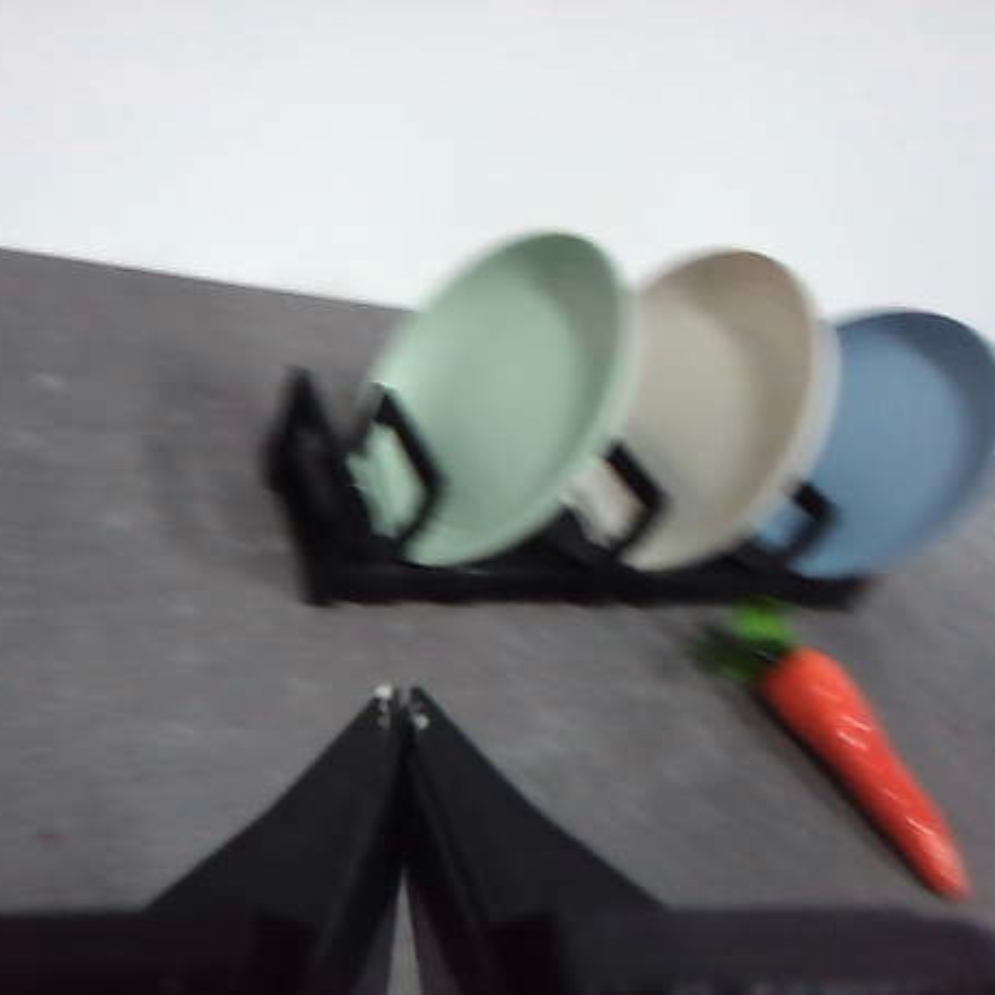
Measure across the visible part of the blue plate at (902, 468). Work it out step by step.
Physical size ≈ 17.8 cm
Edges: (887, 566), (935, 316)
Size in the image = √((935 - 887)² + (566 - 316)²) = 255 px
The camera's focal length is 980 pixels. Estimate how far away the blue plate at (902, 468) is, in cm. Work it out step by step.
Depth = focal length · physical size / size in the image = 980 · 17.8 / 255 = 68.4 cm
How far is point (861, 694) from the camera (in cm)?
60.5
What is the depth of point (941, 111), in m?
0.944
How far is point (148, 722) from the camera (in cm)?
42.0
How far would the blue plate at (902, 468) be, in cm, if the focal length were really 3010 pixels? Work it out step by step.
Depth = focal length · physical size / size in the image = 3010 · 17.8 / 255 = 210.1 cm
